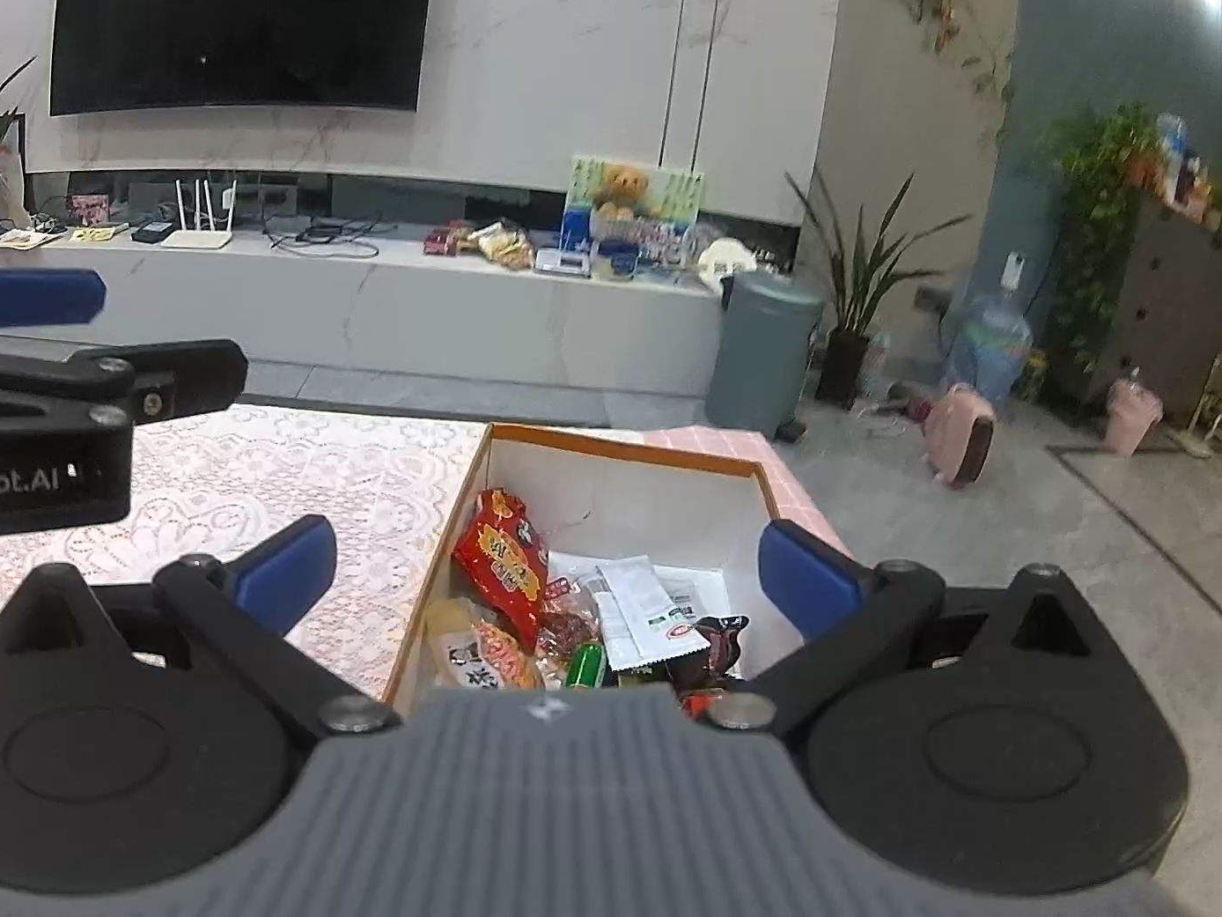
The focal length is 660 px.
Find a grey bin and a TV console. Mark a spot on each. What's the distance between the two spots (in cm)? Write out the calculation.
Grey bin: pixel (762, 344), depth ~ 153.8 cm
TV console: pixel (384, 300), depth ~ 163.8 cm
Offset in the image plane ~ 94.0 cm
Depth offset = 163.8 - 153.8 = 10.0 cm
Straight-line distance = sqrt(offset in the image plane**2 + depth offset**2) = sqrt(94.0**2 + 10.0**2) = 94.5 cm
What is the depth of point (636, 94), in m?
1.71
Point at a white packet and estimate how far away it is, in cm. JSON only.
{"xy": [644, 604], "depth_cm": 42.0}
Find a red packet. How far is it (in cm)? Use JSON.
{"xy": [503, 560], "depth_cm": 42.6}
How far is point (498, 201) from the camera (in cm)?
187.8
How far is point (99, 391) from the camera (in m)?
0.10
